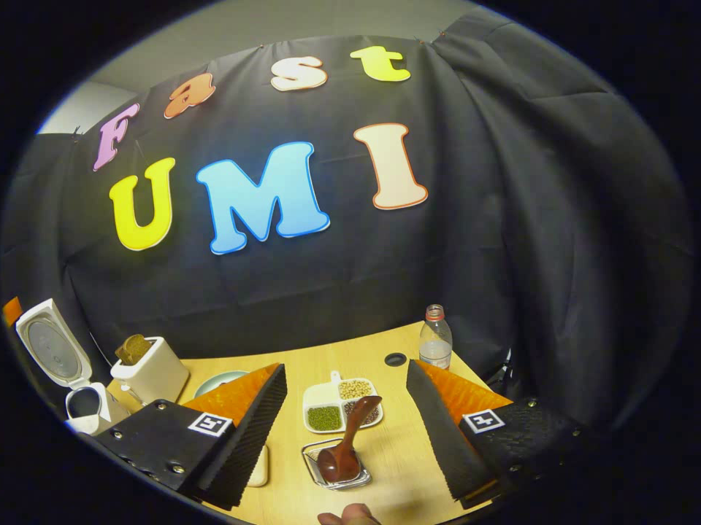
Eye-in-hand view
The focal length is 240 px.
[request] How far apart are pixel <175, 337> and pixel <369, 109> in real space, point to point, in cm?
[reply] Pixel <175, 337> and pixel <369, 109> are 111.0 centimetres apart.
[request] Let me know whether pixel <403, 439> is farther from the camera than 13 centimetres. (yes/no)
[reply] Yes
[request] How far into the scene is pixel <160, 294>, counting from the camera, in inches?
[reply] The range from the camera to pixel <160, 294> is 23.6 inches.
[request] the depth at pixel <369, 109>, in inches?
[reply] The z-distance from the camera to pixel <369, 109> is 23.0 inches.
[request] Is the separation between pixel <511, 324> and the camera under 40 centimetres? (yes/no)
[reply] No
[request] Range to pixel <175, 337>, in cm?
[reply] Measured from the camera, pixel <175, 337> is 63.6 centimetres away.
